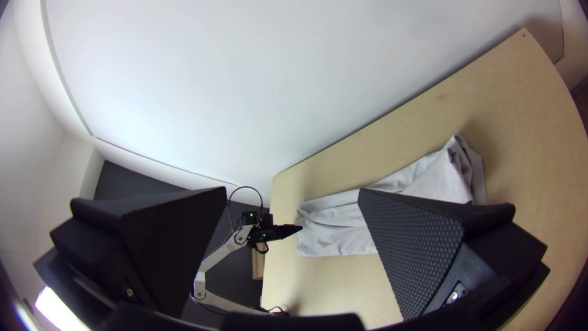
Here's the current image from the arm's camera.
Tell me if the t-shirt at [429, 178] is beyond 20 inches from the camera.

No

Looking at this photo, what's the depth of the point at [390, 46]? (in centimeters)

It's about 39.2 centimeters away.

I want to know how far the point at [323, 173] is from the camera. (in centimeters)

73.7 centimeters from the camera.

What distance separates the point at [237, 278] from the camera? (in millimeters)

Roughly 1527 millimeters from the viewpoint.

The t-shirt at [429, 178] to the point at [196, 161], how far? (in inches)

Somewhere around 39.9 inches.

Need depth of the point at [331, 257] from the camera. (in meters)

0.556 meters from the camera.

